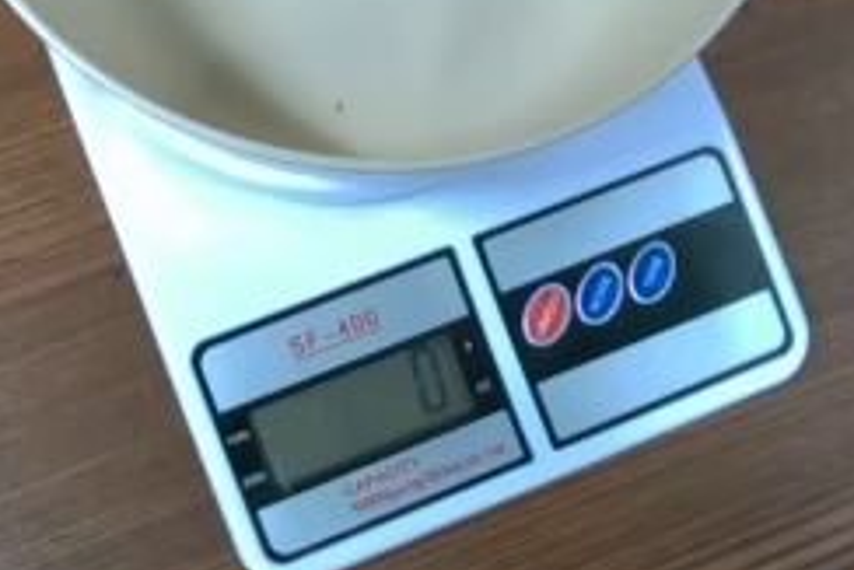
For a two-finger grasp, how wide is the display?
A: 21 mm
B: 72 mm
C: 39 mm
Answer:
A
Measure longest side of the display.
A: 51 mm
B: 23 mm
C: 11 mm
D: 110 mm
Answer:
A
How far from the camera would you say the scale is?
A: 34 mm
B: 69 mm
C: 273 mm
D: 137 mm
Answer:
C
